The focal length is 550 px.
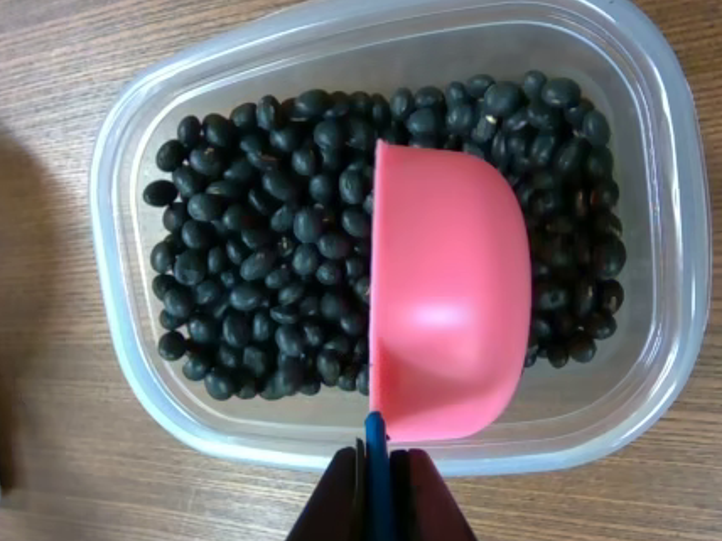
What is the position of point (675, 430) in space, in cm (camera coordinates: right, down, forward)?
(10.8, 5.5, 18.2)

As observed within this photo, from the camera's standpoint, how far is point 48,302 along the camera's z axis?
279 mm

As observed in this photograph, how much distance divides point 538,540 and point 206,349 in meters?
0.143

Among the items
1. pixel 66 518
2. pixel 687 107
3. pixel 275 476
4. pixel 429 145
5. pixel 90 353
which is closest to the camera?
pixel 687 107

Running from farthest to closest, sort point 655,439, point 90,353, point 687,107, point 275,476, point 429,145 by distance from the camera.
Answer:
point 90,353
point 275,476
point 655,439
point 429,145
point 687,107

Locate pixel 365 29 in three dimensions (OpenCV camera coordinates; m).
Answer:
(0.001, -0.059, 0.133)

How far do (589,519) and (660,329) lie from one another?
112mm

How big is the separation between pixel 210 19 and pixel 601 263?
7.07 inches

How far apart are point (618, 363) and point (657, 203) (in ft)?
0.277

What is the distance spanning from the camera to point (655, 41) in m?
0.109

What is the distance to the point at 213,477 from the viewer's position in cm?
25.6

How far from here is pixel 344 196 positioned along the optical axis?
6.41 inches

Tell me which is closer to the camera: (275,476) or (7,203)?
(275,476)

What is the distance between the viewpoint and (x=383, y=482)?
0.263 ft

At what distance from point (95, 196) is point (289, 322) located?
67 millimetres

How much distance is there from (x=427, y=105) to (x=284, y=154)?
46 millimetres

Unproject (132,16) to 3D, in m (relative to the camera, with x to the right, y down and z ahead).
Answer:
(-0.098, -0.109, 0.239)

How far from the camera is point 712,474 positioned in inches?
7.05

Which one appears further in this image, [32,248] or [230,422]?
[32,248]

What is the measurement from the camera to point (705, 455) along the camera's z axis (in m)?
0.179

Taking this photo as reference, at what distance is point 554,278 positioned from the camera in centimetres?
15.7

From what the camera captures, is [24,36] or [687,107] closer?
[687,107]

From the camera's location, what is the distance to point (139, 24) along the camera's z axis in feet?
0.782
